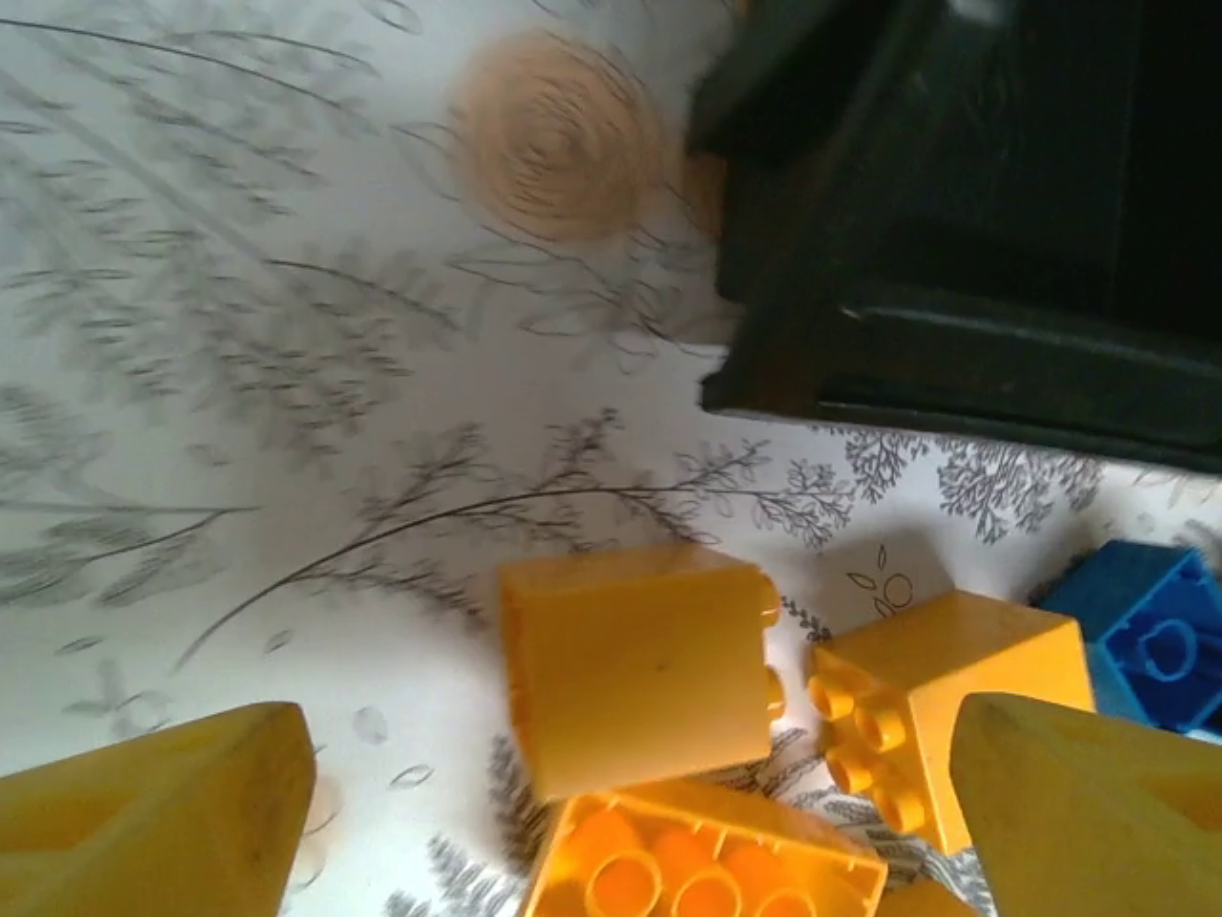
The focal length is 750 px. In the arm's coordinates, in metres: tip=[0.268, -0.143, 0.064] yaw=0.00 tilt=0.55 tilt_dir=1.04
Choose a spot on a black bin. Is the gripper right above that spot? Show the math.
Black bin: at (993, 213)
Going straight down, the gripper lands at: (595, 693)
Offset right in the picture ~ 0.099 m
Offset up in the picture ~ 0.089 m
Picture right, in the arm's axes = (cos(yaw), sin(yaw)) = (cos(0.00), sin(0.00)) = (1.000, 0.000)
Picture up, in the arm's axes = (-sin(yaw), cos(yaw)) = (0.000, 1.000)
Move = offset right * picture right + offset up * picture up = 0.099 * (1.000, 0.000) + 0.089 * (0.000, 1.000) = (0.099, 0.089) m
Goal = tip + move = (0.268, -0.143) + (0.099, 0.089) = (0.367, -0.054) m
Length of the move = sqrt(0.099**2 + 0.089**2) = 0.133 m
Lined up (within 0.02 m)? 0.133 >= 0.02, so no
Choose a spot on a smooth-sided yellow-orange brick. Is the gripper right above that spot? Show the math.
Smooth-sided yellow-orange brick: at (631, 660)
Going straight down, the gripper lands at: (595, 693)
Offset right in the picture ~ 0.006 m
Offset up in the picture ~ 0.004 m
Picture right, in the arm's axes = (cos(yaw), sin(yaw)) = (cos(0.00), sin(0.00)) = (1.000, 0.000)
Picture up, in the arm's axes = (-sin(yaw), cos(yaw)) = (0.000, 1.000)
Move = offset right * picture right + offset up * picture up = 0.006 * (1.000, 0.000) + 0.004 * (0.000, 1.000) = (0.006, 0.004) m
Goal = tip + move = (0.268, -0.143) + (0.006, 0.004) = (0.274, -0.139) m
Length of the move = sqrt(0.006**2 + 0.004**2) = 0.007 m
Lined up (within 0.02 m)? 0.007 < 0.02, so yes
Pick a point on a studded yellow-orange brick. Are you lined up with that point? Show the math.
Studded yellow-orange brick: at (927, 698)
Going straight down, the gripper lands at: (595, 693)
Offset right in the picture ~ 0.059 m
Offset up in the picture ~ -0.007 m
Picture right, in the arm's axes = (cos(yaw), sin(yaw)) = (cos(0.00), sin(0.00)) = (1.000, 0.000)
Picture up, in the arm's axes = (-sin(yaw), cos(yaw)) = (0.000, 1.000)
Move = offset right * picture right + offset up * picture up = 0.059 * (1.000, 0.000) + (-0.007) * (0.000, 1.000) = (0.059, -0.007) m
Goal = tip + move = (0.268, -0.143) + (0.059, -0.007) = (0.327, -0.150) m
Length of the move = sqrt(0.059**2 + (-0.007)**2) = 0.059 m
Lined up (within 0.02 m)? 0.059 >= 0.02, so no
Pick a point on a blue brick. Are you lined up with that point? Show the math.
Blue brick: at (1156, 619)
Going straight down, the gripper lands at: (595, 693)
Offset right in the picture ~ 0.125 m
Offset up in the picture ~ -0.001 m
Picture right, in the arm's axes = (cos(yaw), sin(yaw)) = (cos(0.00), sin(0.00)) = (1.000, 0.000)
Picture up, in the arm's axes = (-sin(yaw), cos(yaw)) = (0.000, 1.000)
Move = offset right * picture right + offset up * picture up = 0.125 * (1.000, 0.000) + (-0.001) * (0.000, 1.000) = (0.125, -0.001) m
Goal = tip + move = (0.268, -0.143) + (0.125, -0.001) = (0.393, -0.144) m
Length of the move = sqrt(0.125**2 + (-0.001)**2) = 0.125 m
Lined up (within 0.02 m)? 0.125 >= 0.02, so no
